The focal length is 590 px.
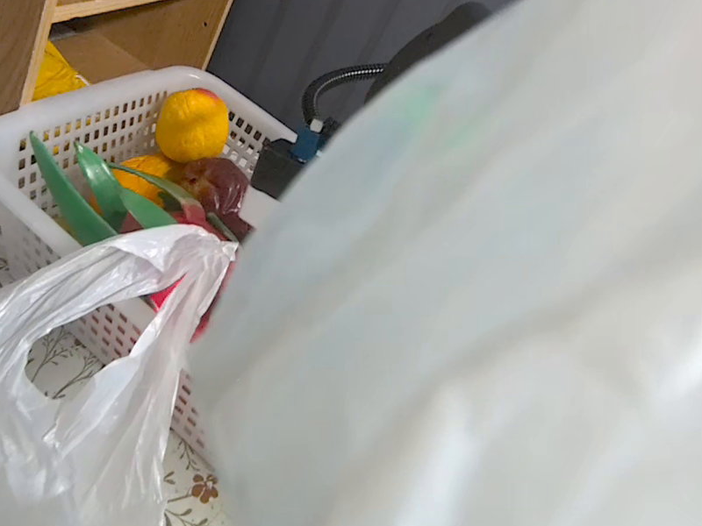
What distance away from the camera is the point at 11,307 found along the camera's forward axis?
28.1 centimetres

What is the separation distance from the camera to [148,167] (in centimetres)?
48.2

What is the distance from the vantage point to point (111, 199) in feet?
1.322

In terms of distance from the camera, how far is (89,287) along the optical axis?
30.8 centimetres

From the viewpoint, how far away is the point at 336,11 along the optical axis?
0.652m

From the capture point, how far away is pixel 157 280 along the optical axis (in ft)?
1.104

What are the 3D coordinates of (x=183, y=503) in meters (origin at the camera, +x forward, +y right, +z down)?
(0.370, -0.104, 0.133)

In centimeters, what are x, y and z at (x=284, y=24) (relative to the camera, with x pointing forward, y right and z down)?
(67.4, -8.2, -26.8)

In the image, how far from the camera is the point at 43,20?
344mm

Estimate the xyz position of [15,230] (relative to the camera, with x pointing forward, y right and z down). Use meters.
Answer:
(0.342, -0.208, -0.019)

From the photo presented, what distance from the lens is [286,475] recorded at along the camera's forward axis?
0.258 ft

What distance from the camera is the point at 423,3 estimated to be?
62.8cm
